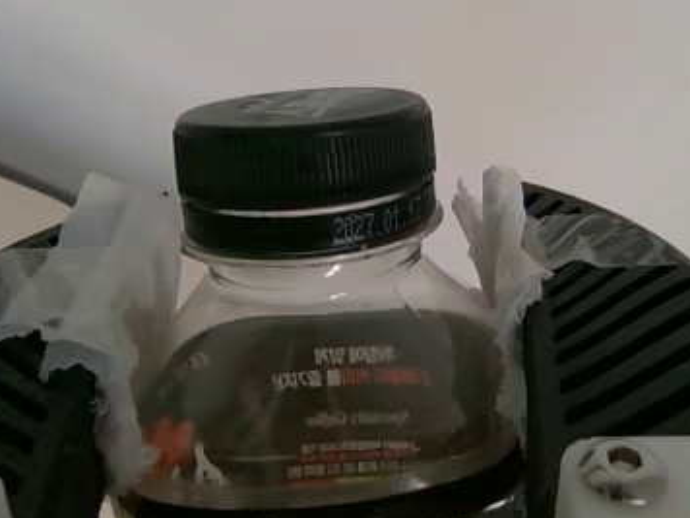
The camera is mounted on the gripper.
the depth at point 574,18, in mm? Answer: 441
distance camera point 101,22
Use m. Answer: 0.453
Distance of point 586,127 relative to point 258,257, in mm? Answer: 465
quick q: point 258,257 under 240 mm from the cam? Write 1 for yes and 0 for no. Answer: 1
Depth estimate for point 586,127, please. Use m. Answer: 0.520
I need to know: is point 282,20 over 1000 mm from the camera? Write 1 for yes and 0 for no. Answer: 0
